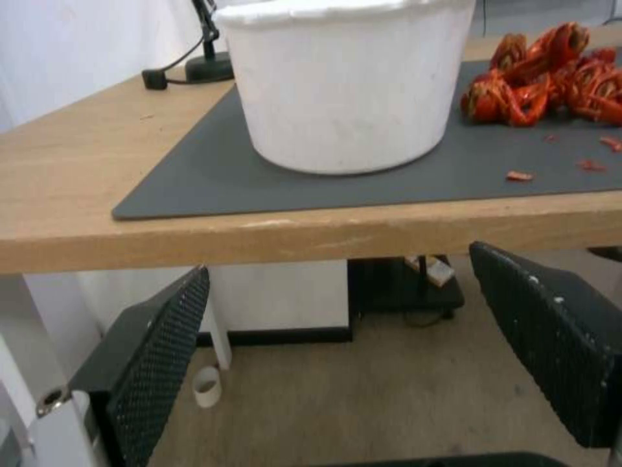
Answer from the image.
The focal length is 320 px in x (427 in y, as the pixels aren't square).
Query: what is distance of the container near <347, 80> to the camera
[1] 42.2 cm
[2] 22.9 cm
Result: 2
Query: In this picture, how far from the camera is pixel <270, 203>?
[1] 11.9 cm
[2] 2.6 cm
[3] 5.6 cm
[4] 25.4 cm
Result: 4
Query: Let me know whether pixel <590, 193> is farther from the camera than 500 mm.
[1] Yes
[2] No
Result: 2
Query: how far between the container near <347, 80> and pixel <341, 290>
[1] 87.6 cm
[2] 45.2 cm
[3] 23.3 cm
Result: 1
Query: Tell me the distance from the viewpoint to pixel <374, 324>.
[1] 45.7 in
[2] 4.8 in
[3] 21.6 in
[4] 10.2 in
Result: 1
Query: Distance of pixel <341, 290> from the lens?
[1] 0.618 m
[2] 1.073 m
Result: 2
